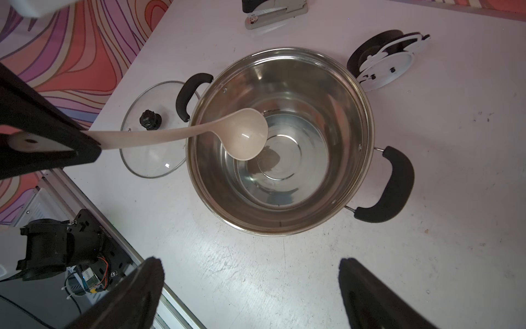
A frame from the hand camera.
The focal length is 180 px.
Looking through the camera, the steel pot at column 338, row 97 is about 275 mm away.
The spoon lies ahead of the gripper tips, along the gripper axis, by 241 mm.
To grasp the steel pot, the jaws have to slide right.
With the gripper as reference, the spoon sits to the left.
In the gripper's camera frame, the direction toward the steel pot is up.
